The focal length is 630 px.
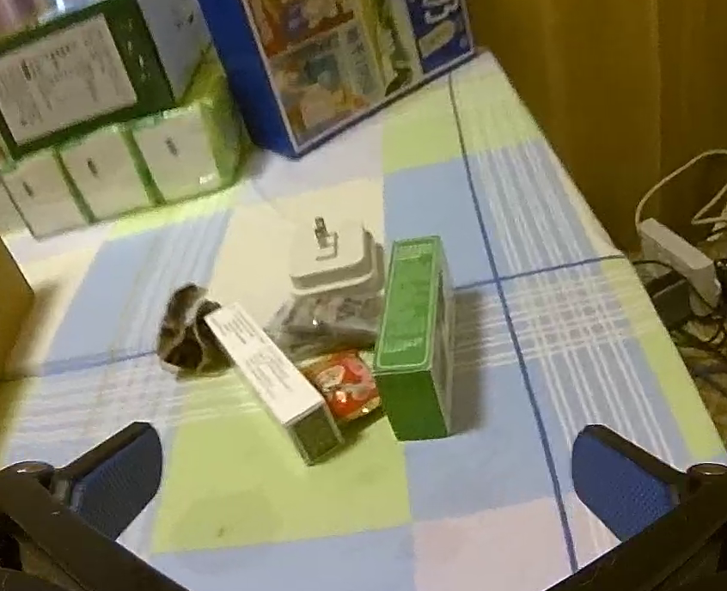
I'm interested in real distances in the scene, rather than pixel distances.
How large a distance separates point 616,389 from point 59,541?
1.084 feet

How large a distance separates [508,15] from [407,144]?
0.962 feet

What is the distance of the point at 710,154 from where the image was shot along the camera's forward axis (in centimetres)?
89.7

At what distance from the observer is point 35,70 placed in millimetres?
546

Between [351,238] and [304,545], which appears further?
[351,238]

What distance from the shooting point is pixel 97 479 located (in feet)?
0.32

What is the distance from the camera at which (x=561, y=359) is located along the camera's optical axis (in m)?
0.37

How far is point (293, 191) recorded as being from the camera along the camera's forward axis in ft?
1.96

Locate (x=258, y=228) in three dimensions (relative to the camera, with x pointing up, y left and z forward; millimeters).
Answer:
(60, 94, 566)

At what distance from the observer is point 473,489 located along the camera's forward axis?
0.32m

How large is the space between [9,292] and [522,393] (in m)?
0.45

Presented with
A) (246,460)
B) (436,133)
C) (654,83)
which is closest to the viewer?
(246,460)

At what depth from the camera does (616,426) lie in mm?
327

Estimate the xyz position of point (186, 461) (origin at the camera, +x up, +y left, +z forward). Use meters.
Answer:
(-0.104, 0.110, 0.383)

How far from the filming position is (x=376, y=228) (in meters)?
0.52

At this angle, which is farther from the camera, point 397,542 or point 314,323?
point 314,323

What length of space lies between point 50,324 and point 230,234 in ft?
0.61

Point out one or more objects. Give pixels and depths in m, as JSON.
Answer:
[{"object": "dark scrunchie", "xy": [188, 338], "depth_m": 0.425}, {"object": "power strip", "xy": [711, 273], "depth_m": 0.719}, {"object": "white plug adapter", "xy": [330, 259], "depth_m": 0.454}, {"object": "long white box", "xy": [274, 382], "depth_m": 0.363}, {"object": "green box", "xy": [412, 338], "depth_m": 0.339}, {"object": "blue carton", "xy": [342, 17], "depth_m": 0.609}]
